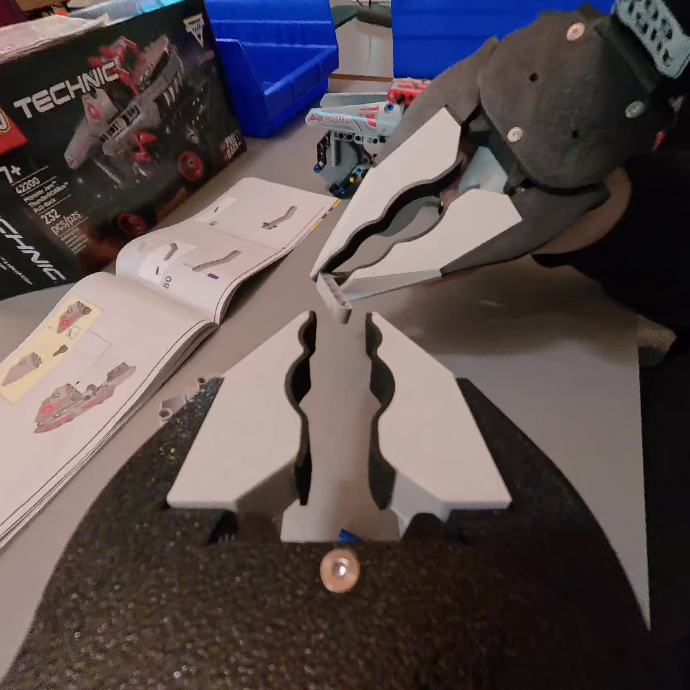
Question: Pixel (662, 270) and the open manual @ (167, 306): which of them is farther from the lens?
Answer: The open manual @ (167, 306), by depth.

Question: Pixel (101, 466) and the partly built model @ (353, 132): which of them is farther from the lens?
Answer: The partly built model @ (353, 132), by depth.

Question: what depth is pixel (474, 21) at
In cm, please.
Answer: About 45.5 cm from the camera.

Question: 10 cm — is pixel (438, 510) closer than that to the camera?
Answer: yes

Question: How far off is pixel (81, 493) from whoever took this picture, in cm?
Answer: 18.4 cm, roughly.

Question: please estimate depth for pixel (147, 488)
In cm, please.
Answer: Roughly 6.5 cm.

